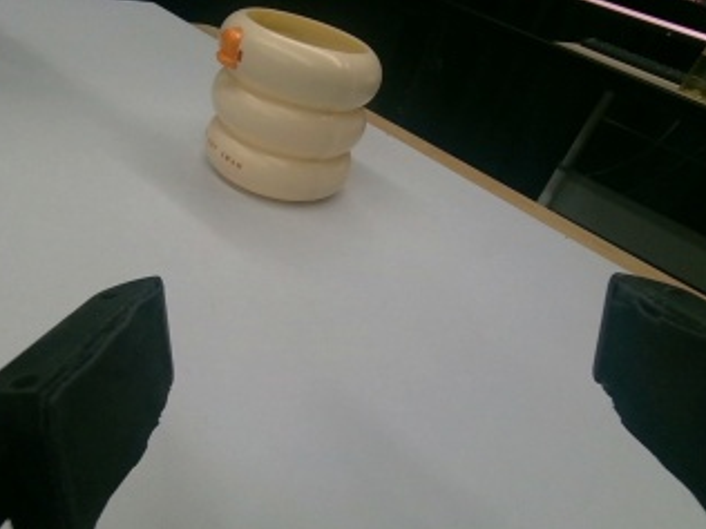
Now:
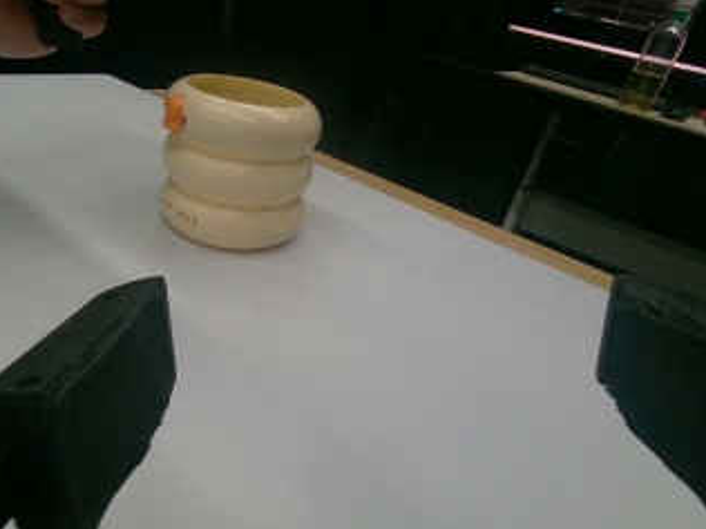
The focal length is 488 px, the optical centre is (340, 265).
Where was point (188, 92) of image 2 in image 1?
[246, 26]
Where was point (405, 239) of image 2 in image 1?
[449, 208]
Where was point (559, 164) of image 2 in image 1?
[604, 147]
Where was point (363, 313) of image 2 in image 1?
[403, 280]
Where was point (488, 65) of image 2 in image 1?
[546, 34]
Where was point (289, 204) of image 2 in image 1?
[337, 158]
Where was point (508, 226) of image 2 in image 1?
[543, 206]
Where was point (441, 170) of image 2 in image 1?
[479, 141]
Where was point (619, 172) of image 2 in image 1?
[666, 163]
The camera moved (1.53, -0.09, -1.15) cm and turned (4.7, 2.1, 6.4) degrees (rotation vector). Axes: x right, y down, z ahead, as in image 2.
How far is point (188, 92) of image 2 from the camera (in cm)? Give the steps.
Same point in image 1: (246, 26)
Lens distortion: small
With the camera's turn undone = (246, 26) rotated by (-4.7, -2.1, -6.4) degrees = (208, 84)
Parallax in x = 208 - 188 = 20 px
Pixels from centre = 208 - 340 = -132 px
Depth = (focal length * move right - pixels from centre * move ahead) / parallax = (488 * 1.53 - (-132) * (-1.15)) / 20 = (746.64 - 151.8) / 20 = 594.84 / 20 = 29.7 cm
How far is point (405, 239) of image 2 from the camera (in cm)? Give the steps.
Same point in image 1: (449, 208)
Lens distortion: small
With the camera's turn undone = (449, 208) rotated by (-4.7, -2.1, -6.4) degrees = (425, 238)
Parallax in x = 425 - 405 = 20 px
Pixels from centre = 425 - 340 = 85 px
Depth = (focal length * move right - pixels from centre * move ahead) / parallax = (488 * 1.53 - 85 * (-1.15)) / 20 = (746.64 - (-97.75)) / 20 = 844.39 / 20 = 42.2 cm
